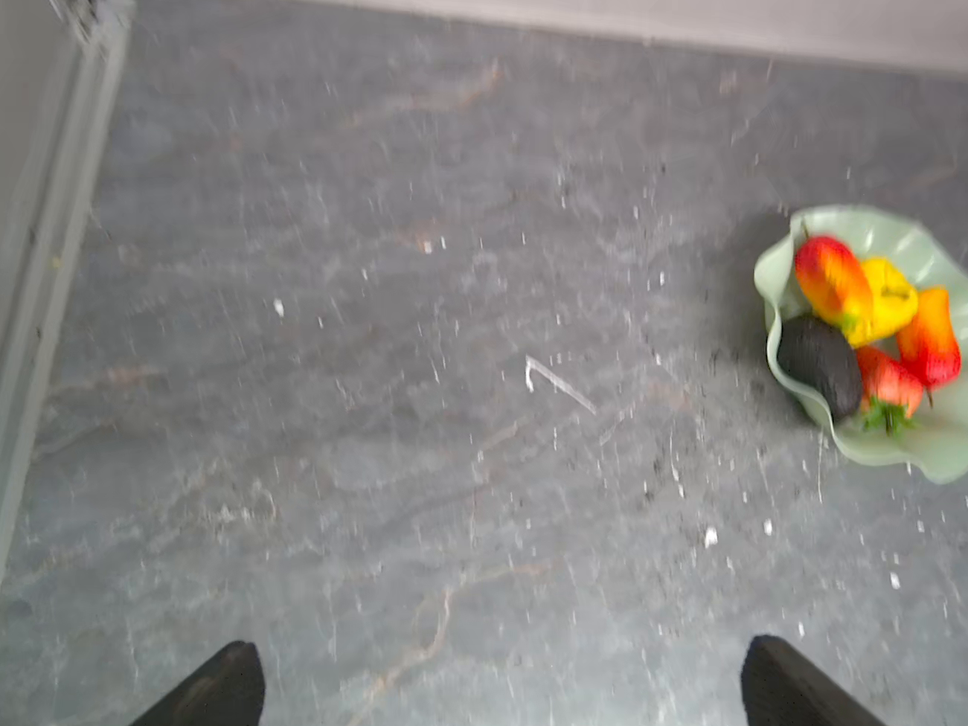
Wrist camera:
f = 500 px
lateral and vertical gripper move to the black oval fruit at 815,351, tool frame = 26 cm right, then 7 cm down
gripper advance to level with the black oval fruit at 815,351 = 32 cm
